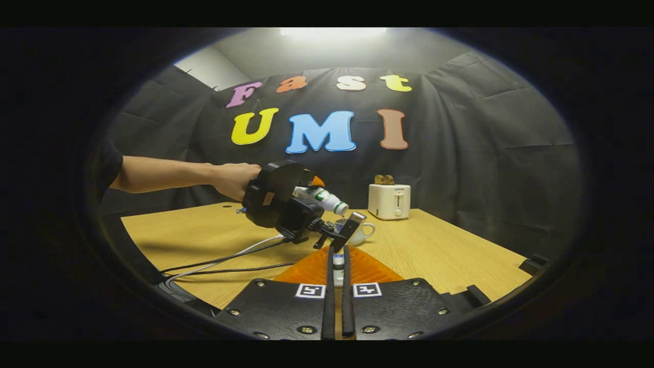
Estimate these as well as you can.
### Please report the distance between the lens and the point at (233, 137).
30.9 inches

### Could you estimate how far the point at (437, 169) is from the camera?
27.6 inches

### Tell me the distance from the camera to the point at (374, 157).
29.9 inches

### How far back from the lens is the point at (389, 119)?
28.7 inches

